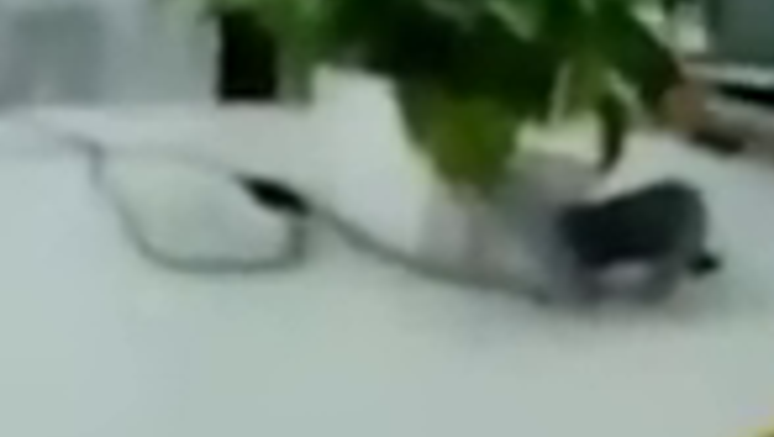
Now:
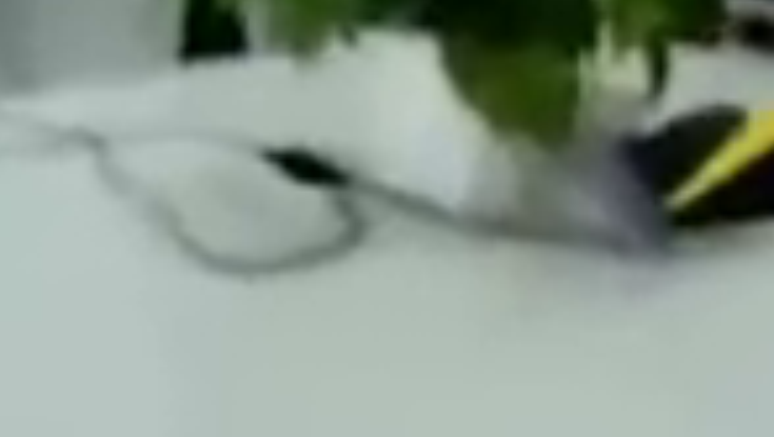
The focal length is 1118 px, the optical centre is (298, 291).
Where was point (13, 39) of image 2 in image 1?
[85, 74]
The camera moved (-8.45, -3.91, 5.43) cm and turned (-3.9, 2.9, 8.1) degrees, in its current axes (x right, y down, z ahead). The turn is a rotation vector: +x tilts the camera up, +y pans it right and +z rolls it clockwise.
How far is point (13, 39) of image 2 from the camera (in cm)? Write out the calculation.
In image 1: (85, 74)
Lens distortion: too large to triangulate
Depth ~ 312.0 cm
